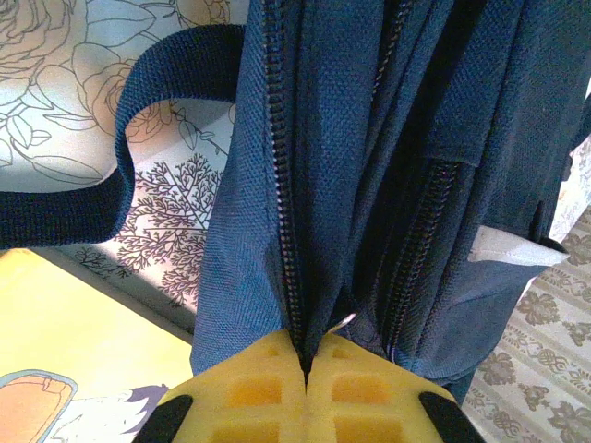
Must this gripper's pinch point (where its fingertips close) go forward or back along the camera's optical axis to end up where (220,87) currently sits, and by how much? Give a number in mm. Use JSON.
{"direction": "forward", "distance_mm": 19}

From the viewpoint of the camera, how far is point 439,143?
0.303 ft

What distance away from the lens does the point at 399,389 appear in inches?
2.54

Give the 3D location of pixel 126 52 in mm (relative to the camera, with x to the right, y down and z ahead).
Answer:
(-55, -54, 113)

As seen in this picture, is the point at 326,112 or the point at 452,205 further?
the point at 452,205

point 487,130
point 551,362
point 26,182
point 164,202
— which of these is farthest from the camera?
point 551,362

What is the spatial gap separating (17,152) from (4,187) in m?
0.012

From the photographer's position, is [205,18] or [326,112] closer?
[326,112]

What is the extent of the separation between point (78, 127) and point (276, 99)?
80mm

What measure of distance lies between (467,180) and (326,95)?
0.156ft

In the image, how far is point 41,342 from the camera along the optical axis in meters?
0.122

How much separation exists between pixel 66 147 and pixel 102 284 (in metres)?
0.054

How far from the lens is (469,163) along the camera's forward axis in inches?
3.62

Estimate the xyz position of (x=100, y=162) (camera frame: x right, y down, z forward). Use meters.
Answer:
(-0.068, -0.020, 0.122)

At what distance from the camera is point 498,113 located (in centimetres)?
8.9

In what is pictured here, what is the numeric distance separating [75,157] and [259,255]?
0.252 feet

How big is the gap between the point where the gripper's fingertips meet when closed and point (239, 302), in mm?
24

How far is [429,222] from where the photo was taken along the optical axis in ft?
0.323

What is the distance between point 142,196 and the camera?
0.136m

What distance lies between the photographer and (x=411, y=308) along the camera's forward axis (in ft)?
0.360

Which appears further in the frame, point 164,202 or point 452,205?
point 164,202

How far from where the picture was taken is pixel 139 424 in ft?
0.551

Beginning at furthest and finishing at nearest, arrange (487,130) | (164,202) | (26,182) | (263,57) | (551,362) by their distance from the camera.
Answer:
1. (551,362)
2. (164,202)
3. (26,182)
4. (487,130)
5. (263,57)

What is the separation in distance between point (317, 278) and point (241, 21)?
101 mm

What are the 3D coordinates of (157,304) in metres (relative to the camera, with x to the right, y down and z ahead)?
(-0.064, 0.037, 0.162)

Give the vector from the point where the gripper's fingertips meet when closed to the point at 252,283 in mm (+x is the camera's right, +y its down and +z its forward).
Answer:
(-14, -18, 1)

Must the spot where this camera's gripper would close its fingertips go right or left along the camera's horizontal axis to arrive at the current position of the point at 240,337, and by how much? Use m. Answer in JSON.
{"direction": "left", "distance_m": 0.020}
